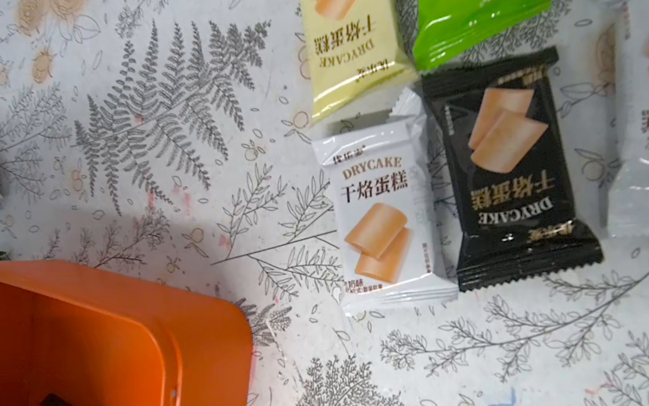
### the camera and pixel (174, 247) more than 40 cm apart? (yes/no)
No.

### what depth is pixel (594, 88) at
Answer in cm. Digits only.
16.8

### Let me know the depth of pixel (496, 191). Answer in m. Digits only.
0.165

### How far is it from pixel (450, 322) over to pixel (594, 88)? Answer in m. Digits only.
0.107

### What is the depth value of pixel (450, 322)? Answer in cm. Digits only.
18.4

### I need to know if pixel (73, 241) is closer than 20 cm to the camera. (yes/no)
No.

